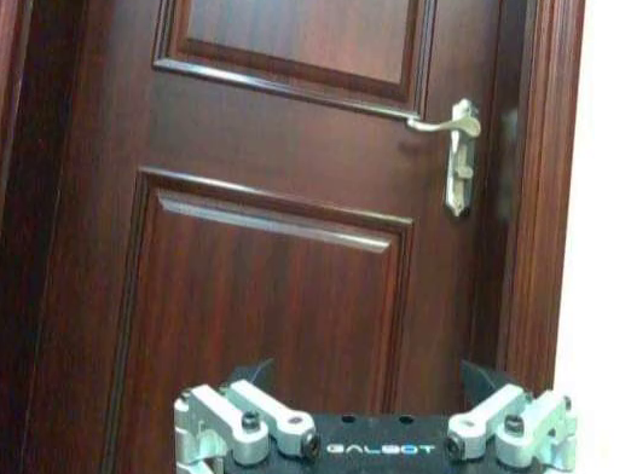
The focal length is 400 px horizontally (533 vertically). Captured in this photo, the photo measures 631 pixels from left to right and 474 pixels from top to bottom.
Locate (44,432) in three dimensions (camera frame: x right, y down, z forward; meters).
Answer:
(-0.404, 0.219, 0.619)

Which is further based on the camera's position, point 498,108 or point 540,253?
point 498,108

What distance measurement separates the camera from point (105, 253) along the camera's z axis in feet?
2.081

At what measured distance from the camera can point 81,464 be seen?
61.9 centimetres

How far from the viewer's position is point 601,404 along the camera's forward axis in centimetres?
53.8

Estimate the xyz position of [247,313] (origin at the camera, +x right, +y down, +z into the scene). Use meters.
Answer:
(-0.106, 0.091, 0.631)

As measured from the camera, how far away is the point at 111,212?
637 mm

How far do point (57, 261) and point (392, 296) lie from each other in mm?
519

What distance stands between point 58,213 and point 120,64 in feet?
0.646

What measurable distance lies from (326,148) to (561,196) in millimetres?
353

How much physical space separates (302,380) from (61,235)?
0.407 metres

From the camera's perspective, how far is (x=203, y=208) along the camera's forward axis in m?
0.638

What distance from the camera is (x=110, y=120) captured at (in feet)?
2.112

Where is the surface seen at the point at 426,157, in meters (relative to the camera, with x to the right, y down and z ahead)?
(0.185, -0.099, 0.643)

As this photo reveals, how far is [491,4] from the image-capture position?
0.662 meters

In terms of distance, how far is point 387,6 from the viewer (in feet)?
2.169

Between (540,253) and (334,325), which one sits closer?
(540,253)

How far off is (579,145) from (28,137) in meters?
0.788

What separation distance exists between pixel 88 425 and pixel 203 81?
0.434m

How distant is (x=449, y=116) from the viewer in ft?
2.126

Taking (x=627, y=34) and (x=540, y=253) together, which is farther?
(x=627, y=34)
